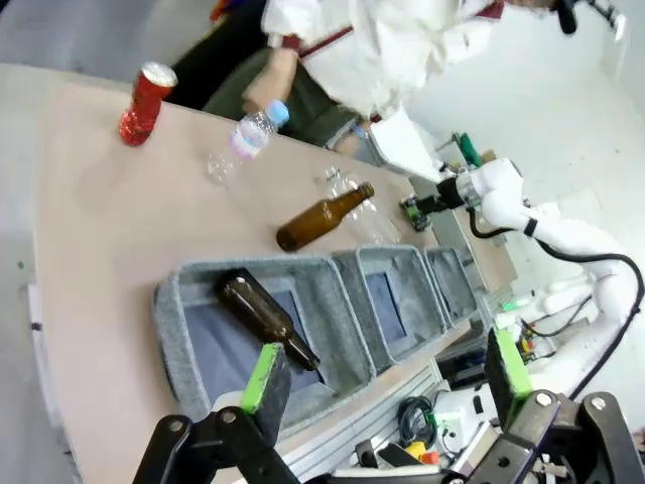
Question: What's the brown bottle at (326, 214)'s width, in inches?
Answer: around 1.9 inches

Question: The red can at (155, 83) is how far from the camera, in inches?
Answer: around 15.9 inches

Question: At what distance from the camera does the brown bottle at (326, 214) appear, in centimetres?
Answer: around 57.1 centimetres

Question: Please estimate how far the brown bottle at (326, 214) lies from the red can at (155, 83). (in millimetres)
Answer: around 319 millimetres

